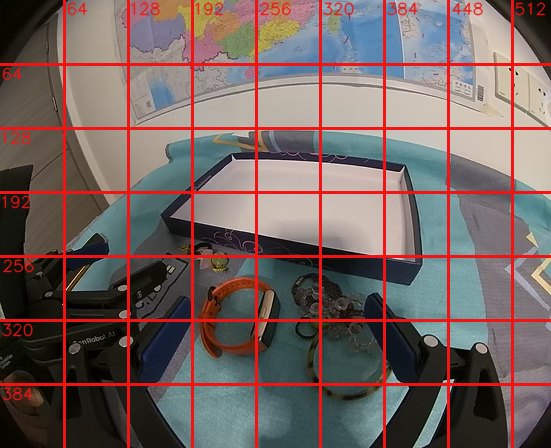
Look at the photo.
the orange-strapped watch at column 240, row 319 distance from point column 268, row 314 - 1.5 inches
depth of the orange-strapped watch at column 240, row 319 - 6.6 inches
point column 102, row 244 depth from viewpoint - 6.7 inches
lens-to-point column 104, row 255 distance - 6.8 inches
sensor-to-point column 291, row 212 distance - 10.0 inches
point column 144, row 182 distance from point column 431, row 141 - 24.5 inches
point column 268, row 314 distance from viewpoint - 5.7 inches
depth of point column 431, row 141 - 10.3 inches
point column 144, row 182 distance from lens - 17.3 inches
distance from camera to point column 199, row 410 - 4.4 inches
